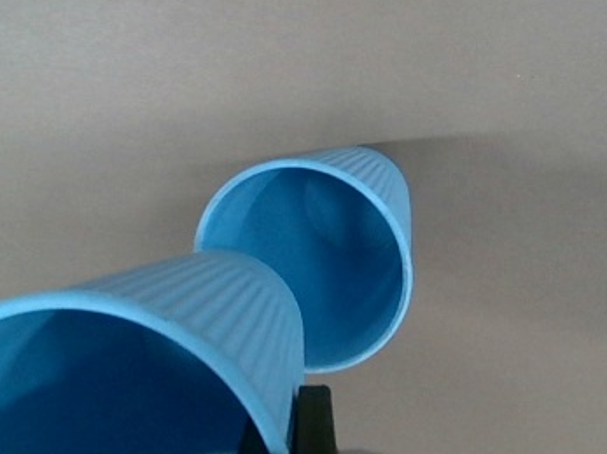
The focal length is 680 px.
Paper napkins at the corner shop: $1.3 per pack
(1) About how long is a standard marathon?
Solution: About 42 kilometres.
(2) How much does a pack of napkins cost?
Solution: $1.3 per pack.
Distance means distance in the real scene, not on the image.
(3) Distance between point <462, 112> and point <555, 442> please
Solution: 18.1cm.
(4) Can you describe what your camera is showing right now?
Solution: I'm looking down at a plain greyish surface with a blue cup on it. Another blue cup is close to me at the lower left, partly covering the first, and a dark part that looks like my gripper shows at the bottom edge.
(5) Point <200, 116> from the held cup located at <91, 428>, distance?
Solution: 19.7cm.
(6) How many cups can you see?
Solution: Two cups.
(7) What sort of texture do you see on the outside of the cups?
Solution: They have raised ridges running along their sides.
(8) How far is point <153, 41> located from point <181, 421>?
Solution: 21.0cm.
